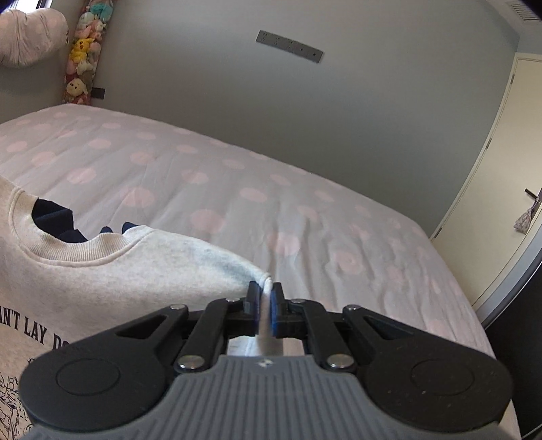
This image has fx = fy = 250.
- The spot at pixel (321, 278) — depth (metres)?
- 0.41 m
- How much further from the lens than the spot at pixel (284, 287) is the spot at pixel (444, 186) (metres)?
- 1.26 m
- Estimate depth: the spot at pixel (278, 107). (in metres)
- 1.47 m
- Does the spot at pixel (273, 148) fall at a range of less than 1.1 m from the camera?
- no
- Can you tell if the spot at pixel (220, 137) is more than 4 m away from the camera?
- no
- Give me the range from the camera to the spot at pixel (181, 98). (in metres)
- 1.47 m
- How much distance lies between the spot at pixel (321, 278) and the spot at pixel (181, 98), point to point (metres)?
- 1.57 m
